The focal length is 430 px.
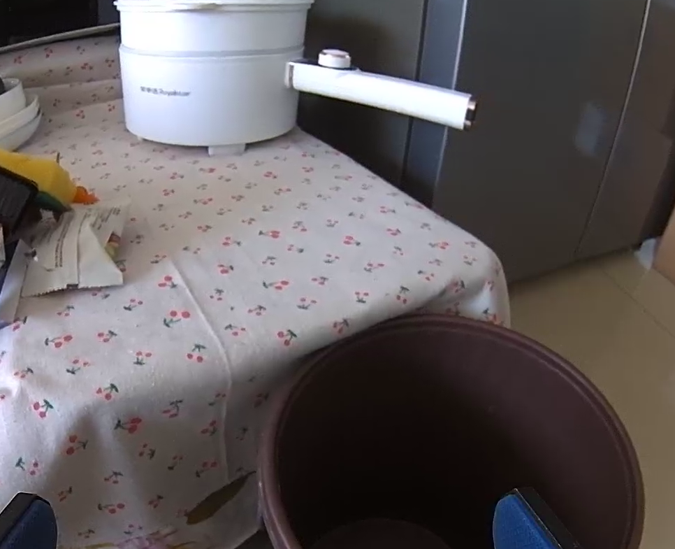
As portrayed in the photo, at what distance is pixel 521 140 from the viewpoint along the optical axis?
2.056 feet

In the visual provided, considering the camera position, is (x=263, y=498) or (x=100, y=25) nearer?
(x=263, y=498)

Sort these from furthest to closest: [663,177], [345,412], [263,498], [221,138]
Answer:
[663,177], [221,138], [345,412], [263,498]

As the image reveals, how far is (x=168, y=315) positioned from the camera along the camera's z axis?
29.1cm

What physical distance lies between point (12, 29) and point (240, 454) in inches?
25.68

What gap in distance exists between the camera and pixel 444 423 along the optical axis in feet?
1.293

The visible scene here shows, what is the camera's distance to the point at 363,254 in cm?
37.6

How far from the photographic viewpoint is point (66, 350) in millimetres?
260

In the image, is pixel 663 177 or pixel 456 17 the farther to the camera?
pixel 663 177

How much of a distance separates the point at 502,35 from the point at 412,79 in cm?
13.1

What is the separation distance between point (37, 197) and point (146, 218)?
0.094 metres

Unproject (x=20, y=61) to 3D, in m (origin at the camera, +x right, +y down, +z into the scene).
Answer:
(-0.442, -0.329, 0.546)

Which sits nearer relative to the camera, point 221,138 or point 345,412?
point 345,412

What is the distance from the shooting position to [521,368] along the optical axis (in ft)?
1.169

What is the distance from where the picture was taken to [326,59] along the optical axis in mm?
492

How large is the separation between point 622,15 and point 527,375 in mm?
649

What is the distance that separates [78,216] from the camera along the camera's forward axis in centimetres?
33.3

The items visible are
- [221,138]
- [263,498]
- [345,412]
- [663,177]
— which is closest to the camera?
[263,498]

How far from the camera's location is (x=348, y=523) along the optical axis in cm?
42.9

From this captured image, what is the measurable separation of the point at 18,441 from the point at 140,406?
0.079m

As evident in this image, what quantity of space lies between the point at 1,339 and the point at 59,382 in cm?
6.4

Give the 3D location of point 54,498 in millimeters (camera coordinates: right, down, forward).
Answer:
(-172, 136, 238)

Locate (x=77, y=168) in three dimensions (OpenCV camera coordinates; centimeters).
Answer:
(-26.8, -11.8, 45.0)
